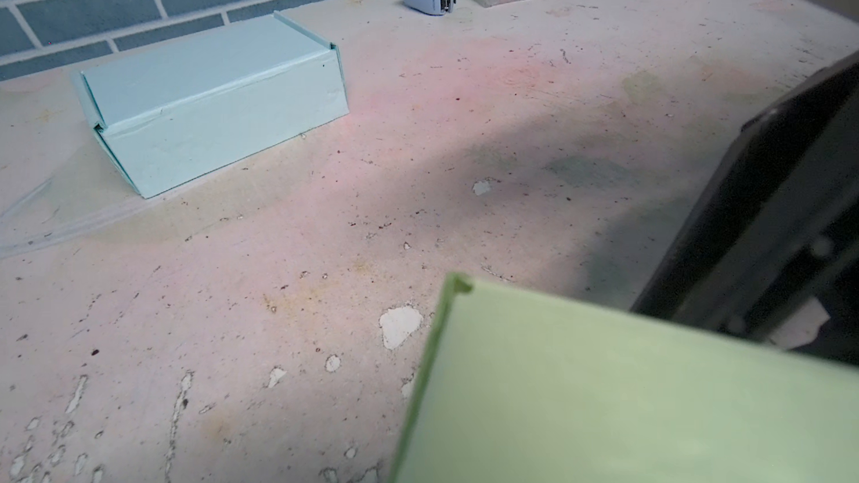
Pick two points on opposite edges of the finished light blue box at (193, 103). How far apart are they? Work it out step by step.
Physical size: about 15.2 cm
Opposite edges: (98, 139), (338, 49)
Size in the image = sqrt((338 - 98)^2 + (139 - 49)^2) = 256 px
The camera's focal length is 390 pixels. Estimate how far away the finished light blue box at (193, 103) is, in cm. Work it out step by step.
Depth = focal length * physical size / size in the image = 390 * 15.2 / 256 = 23.2 cm
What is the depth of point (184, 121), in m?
0.23
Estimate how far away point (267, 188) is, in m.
0.24
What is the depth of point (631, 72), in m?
0.31
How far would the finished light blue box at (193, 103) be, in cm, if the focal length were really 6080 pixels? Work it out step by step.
Depth = focal length * physical size / size in the image = 6080 * 15.2 / 256 = 361.0 cm
